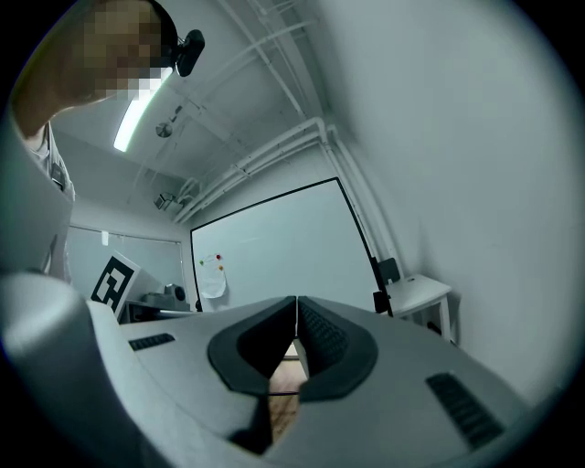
the spot at (x=378, y=132)–the whiteboard at (x=275, y=246) distance: 1.376 metres.
camera-nearest of the whiteboard at (x=275, y=246) and the spot at (x=378, y=132): The whiteboard at (x=275, y=246).
the spot at (x=186, y=215) depth (from camera): 2.451 metres.
dist the spot at (x=231, y=122) to the spot at (x=186, y=215): 2.023 metres.
the spot at (x=311, y=208) camera depth: 0.849 metres.
